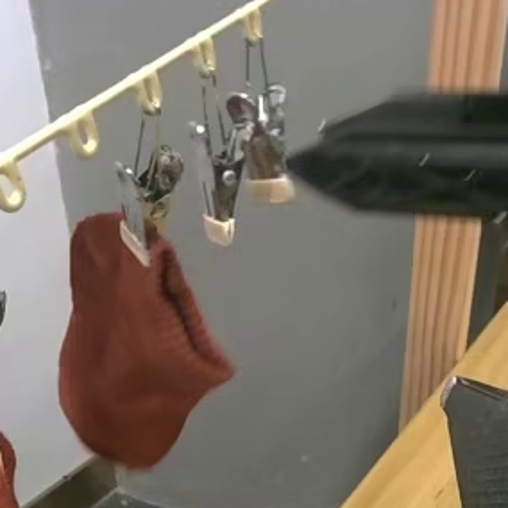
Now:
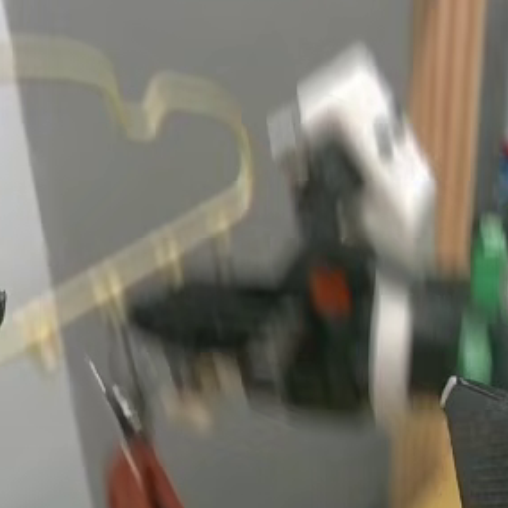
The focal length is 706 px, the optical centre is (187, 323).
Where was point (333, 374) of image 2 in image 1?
moved
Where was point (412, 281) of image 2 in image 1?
moved
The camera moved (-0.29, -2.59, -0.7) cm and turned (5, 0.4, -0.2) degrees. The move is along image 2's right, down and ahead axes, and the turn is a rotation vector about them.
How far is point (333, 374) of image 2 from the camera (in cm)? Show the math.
In image 1: it moved, so can't triangulate
Depth by eye ~ 24.9 cm
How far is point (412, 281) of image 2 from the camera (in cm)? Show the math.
In image 1: it moved, so can't triangulate
Depth by eye ~ 23.4 cm
